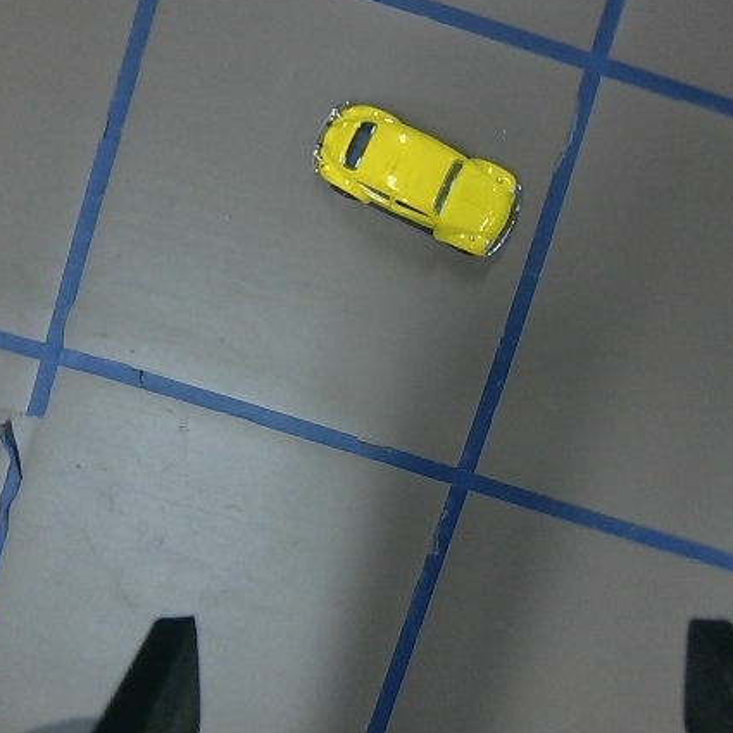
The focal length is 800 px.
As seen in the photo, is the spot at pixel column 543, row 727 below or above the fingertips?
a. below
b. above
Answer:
a.
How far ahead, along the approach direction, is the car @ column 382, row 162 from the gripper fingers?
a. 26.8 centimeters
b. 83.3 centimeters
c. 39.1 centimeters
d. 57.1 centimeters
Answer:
a.
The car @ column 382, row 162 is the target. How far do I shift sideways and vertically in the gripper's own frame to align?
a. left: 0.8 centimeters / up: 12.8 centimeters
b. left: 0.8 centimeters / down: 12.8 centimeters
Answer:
a.
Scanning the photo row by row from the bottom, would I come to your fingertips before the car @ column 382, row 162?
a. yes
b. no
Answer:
a.
